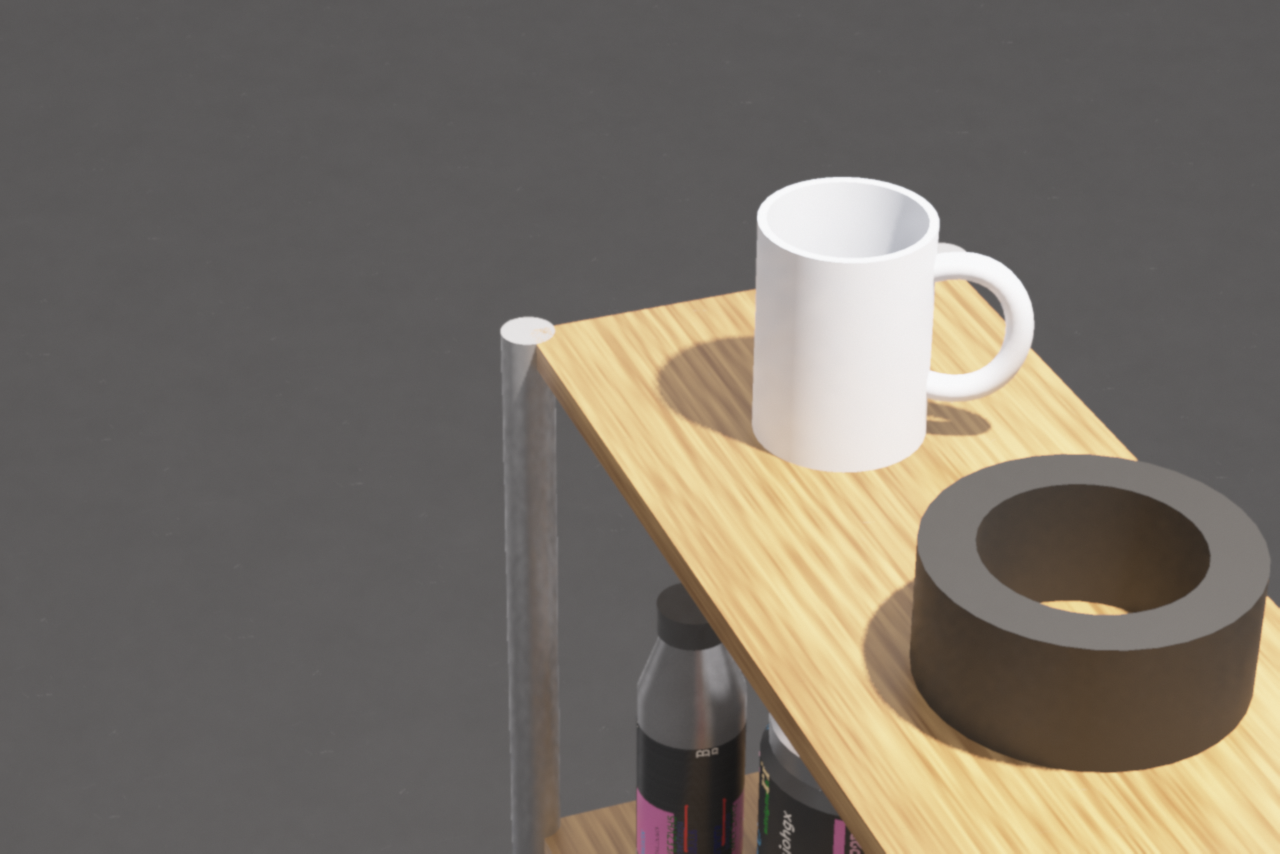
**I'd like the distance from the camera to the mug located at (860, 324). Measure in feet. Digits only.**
3.6

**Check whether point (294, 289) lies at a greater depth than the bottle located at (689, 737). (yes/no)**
Yes

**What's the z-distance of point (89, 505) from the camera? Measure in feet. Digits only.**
8.2

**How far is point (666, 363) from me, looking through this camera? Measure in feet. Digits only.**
3.9

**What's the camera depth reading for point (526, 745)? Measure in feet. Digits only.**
4.3

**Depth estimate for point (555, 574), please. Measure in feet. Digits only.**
4.2

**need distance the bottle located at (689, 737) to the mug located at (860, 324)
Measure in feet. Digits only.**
0.8

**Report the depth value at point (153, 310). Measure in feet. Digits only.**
9.0

